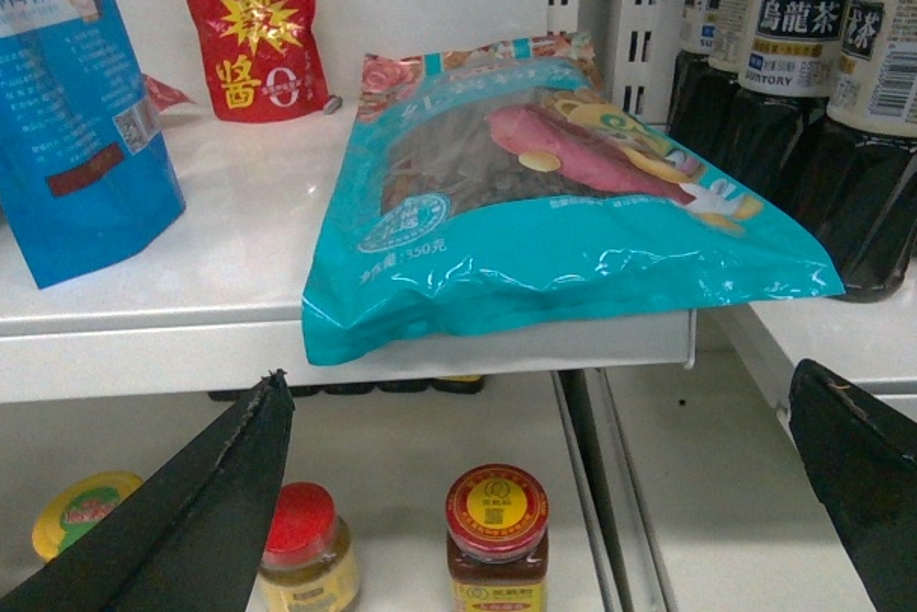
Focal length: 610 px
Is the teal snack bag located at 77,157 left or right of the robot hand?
Left.
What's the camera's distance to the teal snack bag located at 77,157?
26.8 centimetres.
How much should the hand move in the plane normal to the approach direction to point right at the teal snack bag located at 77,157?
Left by 18.8 centimetres, down by 2.5 centimetres.
